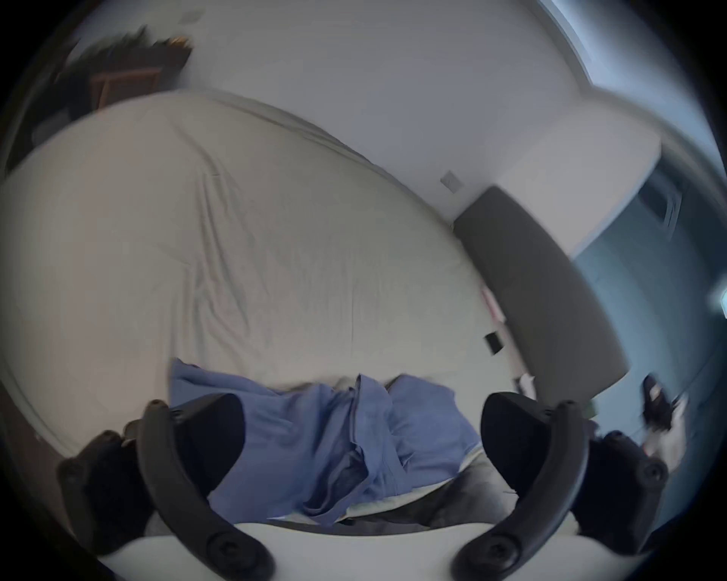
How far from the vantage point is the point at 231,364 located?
189mm

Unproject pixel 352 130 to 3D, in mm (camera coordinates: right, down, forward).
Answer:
(-66, -957, 1046)

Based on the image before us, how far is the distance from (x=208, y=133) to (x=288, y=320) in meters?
0.533

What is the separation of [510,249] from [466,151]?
2.341 ft

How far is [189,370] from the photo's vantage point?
0.495 ft

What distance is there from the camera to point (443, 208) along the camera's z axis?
1490mm

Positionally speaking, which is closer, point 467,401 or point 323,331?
point 323,331

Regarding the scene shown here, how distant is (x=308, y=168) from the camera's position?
23.47 inches

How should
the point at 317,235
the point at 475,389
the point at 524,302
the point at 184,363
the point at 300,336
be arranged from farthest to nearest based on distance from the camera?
the point at 524,302, the point at 475,389, the point at 317,235, the point at 300,336, the point at 184,363

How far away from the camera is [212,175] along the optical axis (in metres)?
0.301

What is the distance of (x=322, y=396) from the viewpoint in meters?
0.222

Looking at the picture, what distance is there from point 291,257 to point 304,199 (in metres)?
0.210

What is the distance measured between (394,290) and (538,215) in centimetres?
130.1

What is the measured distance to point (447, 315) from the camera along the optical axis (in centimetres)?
67.6

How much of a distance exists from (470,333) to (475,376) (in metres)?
0.206

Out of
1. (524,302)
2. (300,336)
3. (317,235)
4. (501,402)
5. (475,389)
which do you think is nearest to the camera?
(501,402)

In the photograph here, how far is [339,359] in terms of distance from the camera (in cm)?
29.5

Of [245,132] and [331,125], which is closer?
[245,132]

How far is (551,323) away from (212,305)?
1.258m

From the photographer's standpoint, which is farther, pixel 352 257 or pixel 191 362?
pixel 352 257

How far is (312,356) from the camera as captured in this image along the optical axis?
0.268 metres

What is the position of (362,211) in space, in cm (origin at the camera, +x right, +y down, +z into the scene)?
(-0.3, -26.5, 67.8)

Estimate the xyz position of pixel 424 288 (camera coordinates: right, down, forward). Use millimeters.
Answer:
(192, -9, 662)
